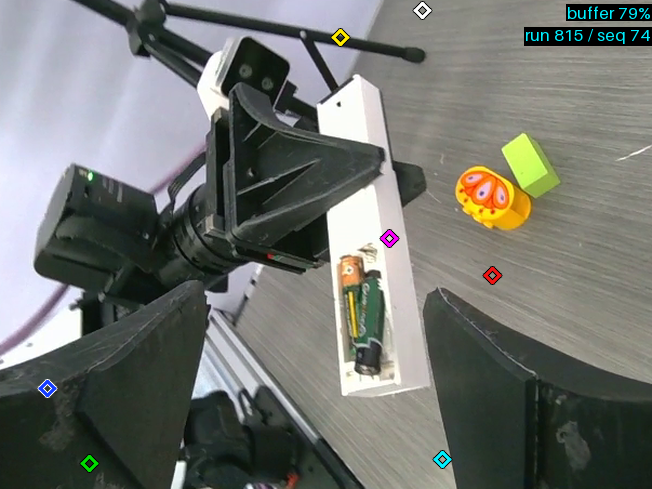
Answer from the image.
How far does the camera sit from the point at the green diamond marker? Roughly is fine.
Roughly 8 cm
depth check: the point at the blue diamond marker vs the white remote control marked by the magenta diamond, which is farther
The white remote control marked by the magenta diamond
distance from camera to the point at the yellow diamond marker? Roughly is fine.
Roughly 53 cm
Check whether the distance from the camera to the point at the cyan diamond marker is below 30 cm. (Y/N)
N
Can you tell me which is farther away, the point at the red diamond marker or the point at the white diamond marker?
The point at the white diamond marker
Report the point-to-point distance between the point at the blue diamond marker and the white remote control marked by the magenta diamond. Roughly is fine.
Roughly 15 cm
